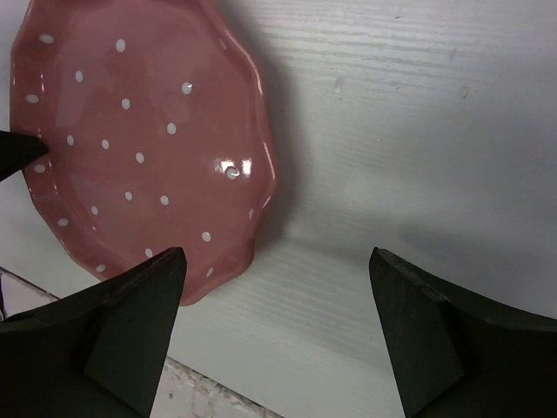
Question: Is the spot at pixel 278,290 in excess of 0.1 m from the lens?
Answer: Yep.

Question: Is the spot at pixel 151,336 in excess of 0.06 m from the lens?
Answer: Yep.

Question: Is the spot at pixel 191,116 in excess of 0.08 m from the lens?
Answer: Yep.

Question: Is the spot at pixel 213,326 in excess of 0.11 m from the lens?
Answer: Yep.

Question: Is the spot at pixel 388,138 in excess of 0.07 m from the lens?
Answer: Yep.

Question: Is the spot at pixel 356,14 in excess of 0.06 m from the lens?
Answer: Yep.

